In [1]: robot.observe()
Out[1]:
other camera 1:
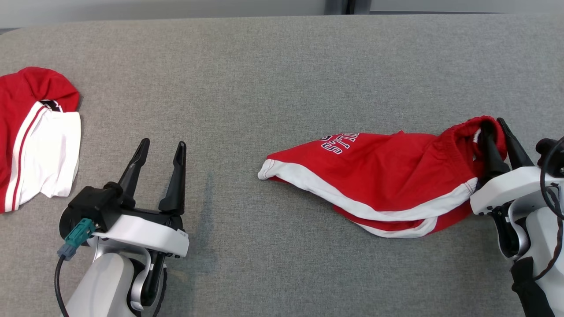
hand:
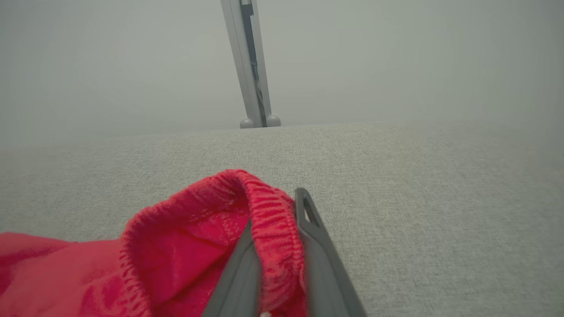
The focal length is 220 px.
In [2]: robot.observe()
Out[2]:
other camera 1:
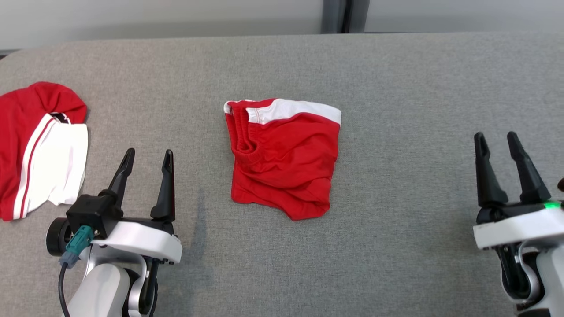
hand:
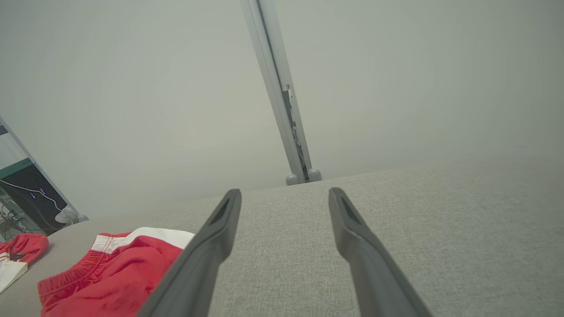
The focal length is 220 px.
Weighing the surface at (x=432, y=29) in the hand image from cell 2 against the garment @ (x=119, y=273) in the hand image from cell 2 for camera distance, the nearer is the garment @ (x=119, y=273) in the hand image from cell 2.
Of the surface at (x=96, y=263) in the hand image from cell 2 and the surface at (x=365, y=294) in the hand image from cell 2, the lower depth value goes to the surface at (x=365, y=294) in the hand image from cell 2.
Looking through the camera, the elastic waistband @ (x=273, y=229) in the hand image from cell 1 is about 75 mm away.
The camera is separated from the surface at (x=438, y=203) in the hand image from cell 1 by 167 mm.
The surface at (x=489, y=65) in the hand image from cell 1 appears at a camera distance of 471 mm.
